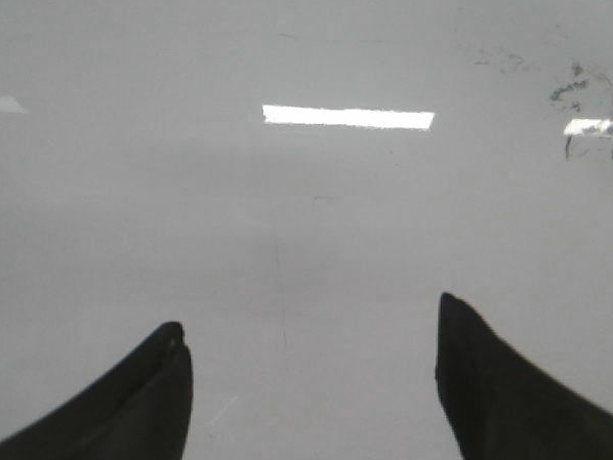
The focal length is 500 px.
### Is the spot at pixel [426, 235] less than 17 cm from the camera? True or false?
False

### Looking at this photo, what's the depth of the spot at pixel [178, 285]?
About 33.8 cm

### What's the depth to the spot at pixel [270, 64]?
About 31.2 cm

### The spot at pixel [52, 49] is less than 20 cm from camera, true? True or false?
False

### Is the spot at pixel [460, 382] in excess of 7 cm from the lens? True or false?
True

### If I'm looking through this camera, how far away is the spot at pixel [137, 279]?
About 33.7 cm

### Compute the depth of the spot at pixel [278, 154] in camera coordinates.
About 32.2 cm

